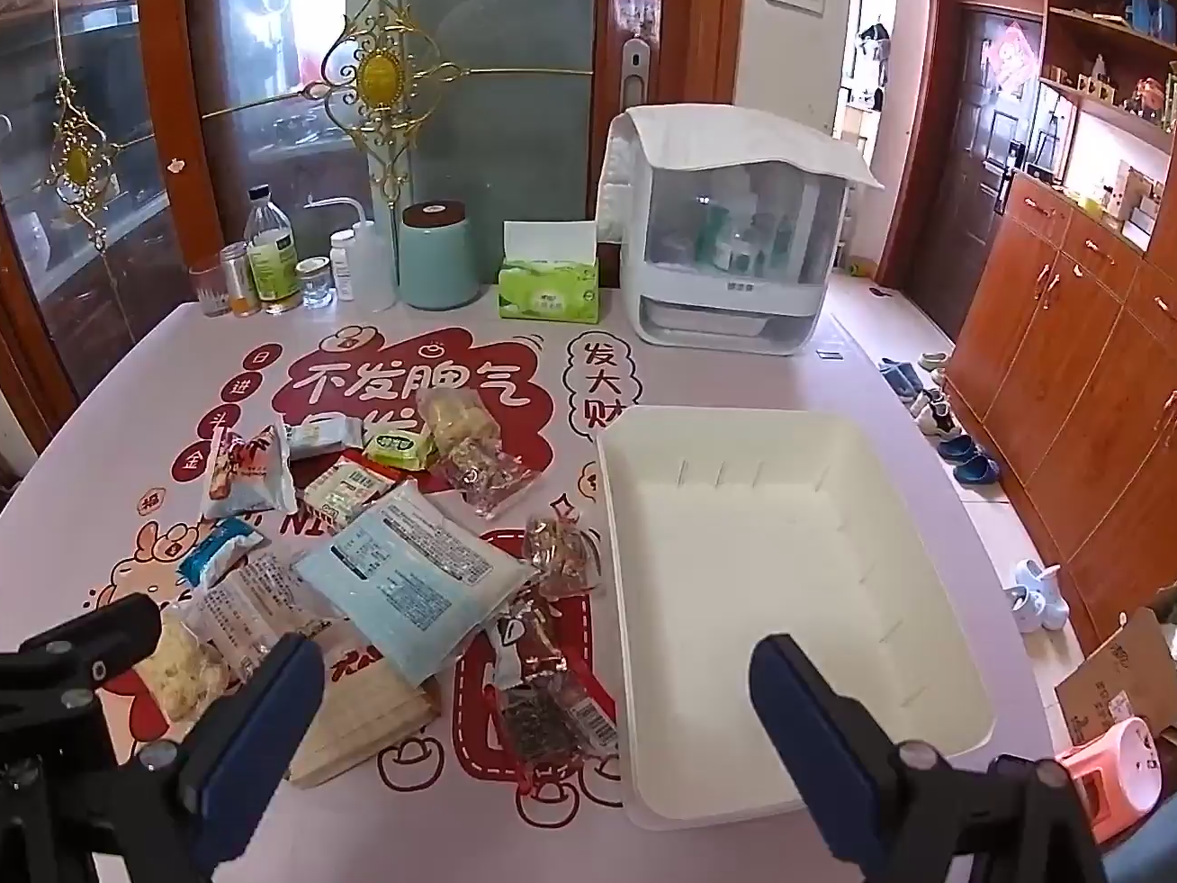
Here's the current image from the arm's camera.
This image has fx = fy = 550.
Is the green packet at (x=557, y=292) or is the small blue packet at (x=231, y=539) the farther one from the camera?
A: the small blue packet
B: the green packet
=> B
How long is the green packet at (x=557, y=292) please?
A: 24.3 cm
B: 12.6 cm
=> B
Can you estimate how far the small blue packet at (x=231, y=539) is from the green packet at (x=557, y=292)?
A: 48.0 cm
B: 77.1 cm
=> A
